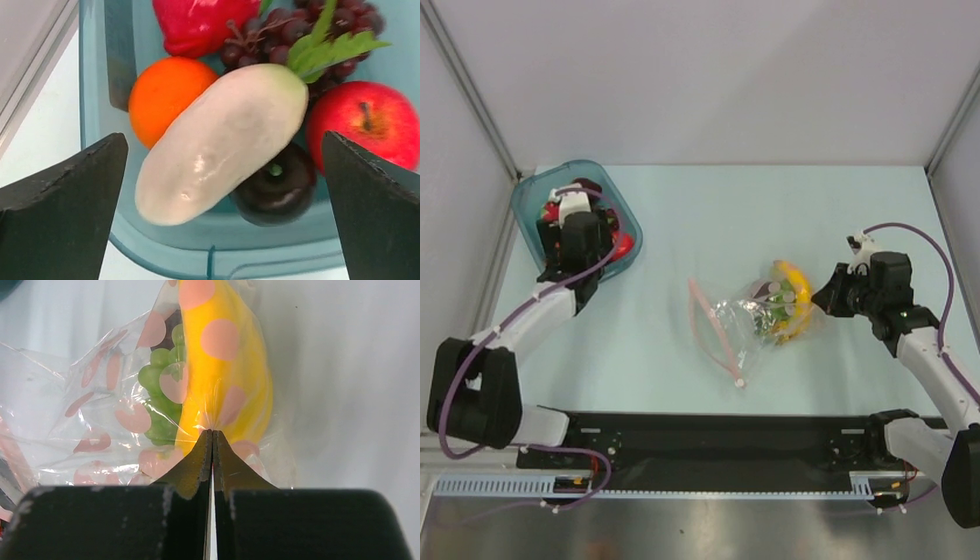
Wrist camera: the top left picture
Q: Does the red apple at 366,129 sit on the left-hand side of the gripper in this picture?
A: No.
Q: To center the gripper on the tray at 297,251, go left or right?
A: right
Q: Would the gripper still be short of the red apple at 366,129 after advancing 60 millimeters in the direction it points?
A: No.
